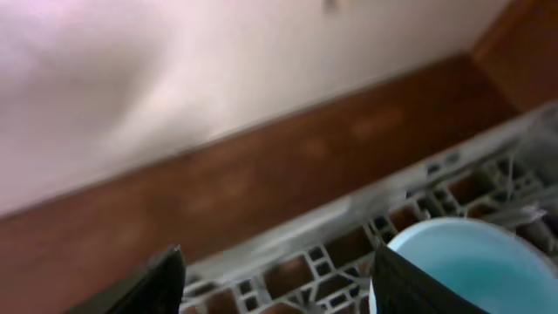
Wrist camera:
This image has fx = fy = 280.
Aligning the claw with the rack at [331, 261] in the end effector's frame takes 4.8 cm to the right and 11.8 cm down.
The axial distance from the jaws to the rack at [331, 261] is 11.8 cm.
